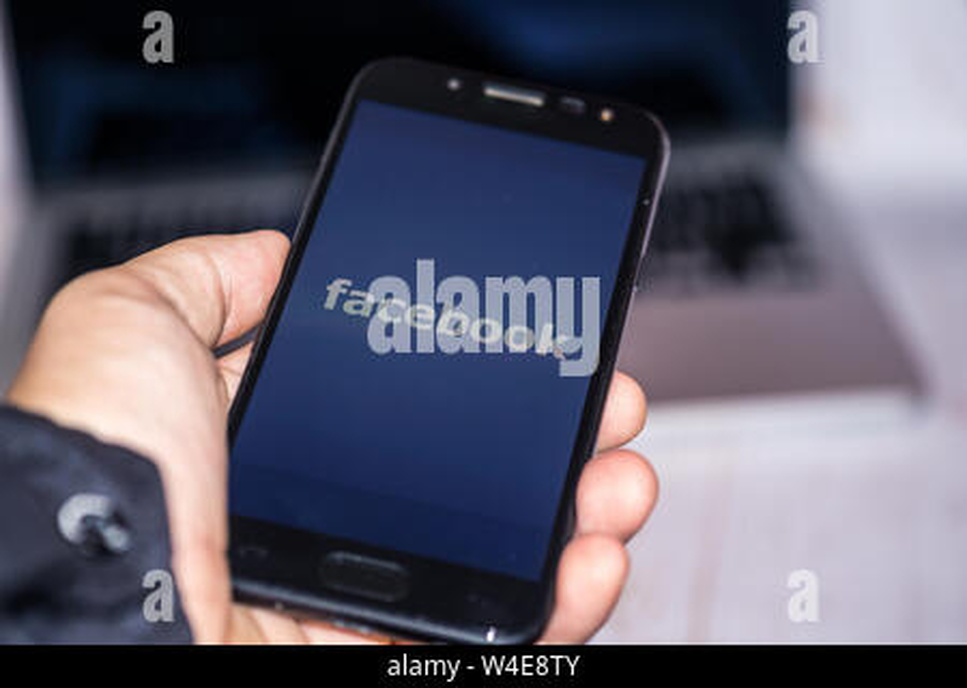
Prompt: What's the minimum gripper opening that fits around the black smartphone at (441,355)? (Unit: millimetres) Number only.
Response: 83

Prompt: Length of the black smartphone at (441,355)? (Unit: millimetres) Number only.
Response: 138

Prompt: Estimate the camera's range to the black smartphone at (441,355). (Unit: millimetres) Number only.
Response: 434

